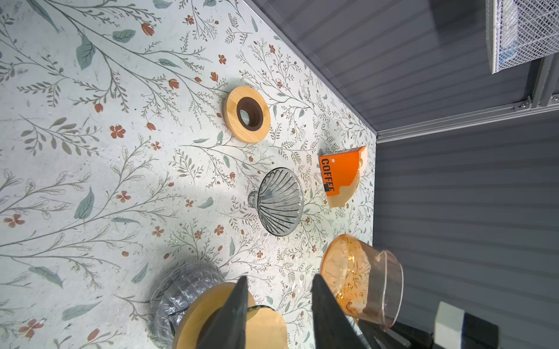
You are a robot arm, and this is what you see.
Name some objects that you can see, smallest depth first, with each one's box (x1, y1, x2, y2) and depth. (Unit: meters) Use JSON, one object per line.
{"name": "wooden ring", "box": [224, 86, 271, 143], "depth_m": 0.398}
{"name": "orange coffee filter packet", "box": [319, 146, 367, 208], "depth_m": 0.517}

